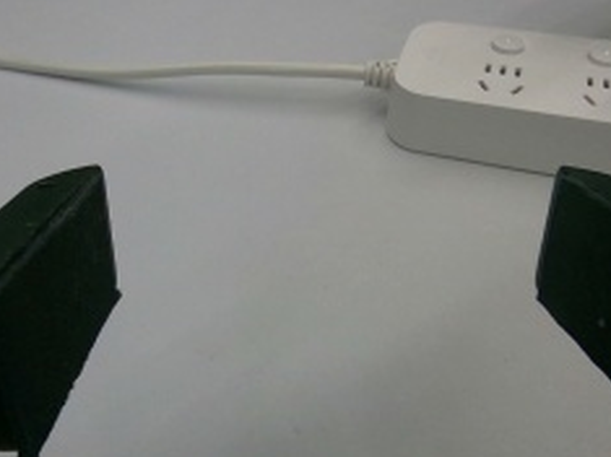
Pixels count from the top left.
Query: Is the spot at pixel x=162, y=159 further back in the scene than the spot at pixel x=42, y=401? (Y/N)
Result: Y
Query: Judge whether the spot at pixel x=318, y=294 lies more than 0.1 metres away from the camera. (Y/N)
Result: Y
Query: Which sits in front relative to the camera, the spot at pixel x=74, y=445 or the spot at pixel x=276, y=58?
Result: spot at pixel x=74, y=445
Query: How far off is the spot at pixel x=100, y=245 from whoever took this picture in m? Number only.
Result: 0.096
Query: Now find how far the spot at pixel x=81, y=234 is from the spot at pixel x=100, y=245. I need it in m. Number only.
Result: 0.007
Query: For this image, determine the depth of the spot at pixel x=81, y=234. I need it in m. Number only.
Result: 0.089
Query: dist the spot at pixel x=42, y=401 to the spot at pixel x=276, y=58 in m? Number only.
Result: 0.280
